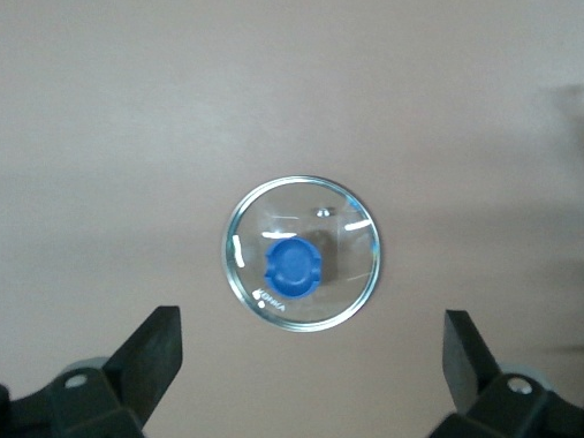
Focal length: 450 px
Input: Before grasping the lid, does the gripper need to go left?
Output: Yes.
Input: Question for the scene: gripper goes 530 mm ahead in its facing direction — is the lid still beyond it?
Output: No.
